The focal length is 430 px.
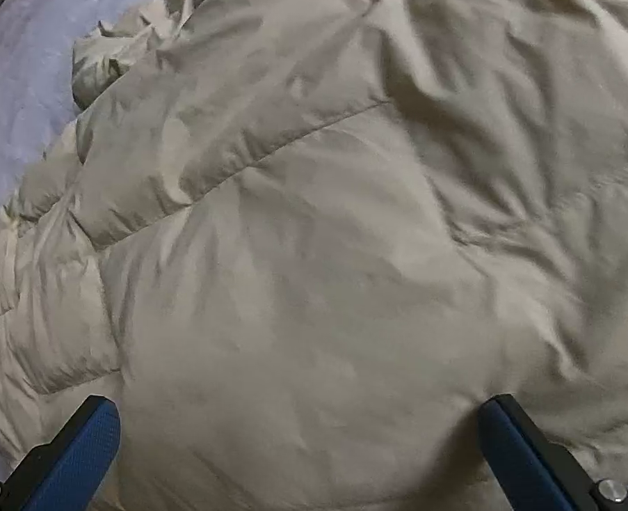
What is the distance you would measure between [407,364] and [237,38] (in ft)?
0.438

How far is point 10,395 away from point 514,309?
0.928ft

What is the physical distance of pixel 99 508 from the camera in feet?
0.519

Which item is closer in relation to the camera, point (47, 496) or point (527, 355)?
point (47, 496)

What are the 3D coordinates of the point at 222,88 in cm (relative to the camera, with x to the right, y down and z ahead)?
(-3.4, -6.3, 15.1)

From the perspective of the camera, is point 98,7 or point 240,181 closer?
point 240,181

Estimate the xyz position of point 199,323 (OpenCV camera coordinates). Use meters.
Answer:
(-0.038, 0.022, 0.137)

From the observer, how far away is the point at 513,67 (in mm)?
112

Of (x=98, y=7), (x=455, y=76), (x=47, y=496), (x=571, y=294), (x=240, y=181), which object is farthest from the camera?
(x=98, y=7)

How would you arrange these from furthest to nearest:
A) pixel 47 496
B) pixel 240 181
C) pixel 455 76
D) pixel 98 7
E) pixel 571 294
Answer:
pixel 98 7
pixel 240 181
pixel 455 76
pixel 571 294
pixel 47 496

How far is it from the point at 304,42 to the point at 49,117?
0.318 metres

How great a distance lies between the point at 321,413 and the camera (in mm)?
117

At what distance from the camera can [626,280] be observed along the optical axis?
0.310 ft

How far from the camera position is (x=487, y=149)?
4.51 inches

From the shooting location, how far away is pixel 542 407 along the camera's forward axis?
9.7 cm

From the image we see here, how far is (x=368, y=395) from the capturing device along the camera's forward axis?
0.372ft

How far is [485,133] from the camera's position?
115mm

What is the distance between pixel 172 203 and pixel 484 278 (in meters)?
0.110

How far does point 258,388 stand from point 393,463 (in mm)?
46

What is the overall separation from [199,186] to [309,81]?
5.4 cm

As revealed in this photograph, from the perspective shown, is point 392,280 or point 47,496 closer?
point 47,496

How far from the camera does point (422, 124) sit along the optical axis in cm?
12.3

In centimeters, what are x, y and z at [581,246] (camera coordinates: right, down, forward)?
(7.4, -0.3, 10.1)
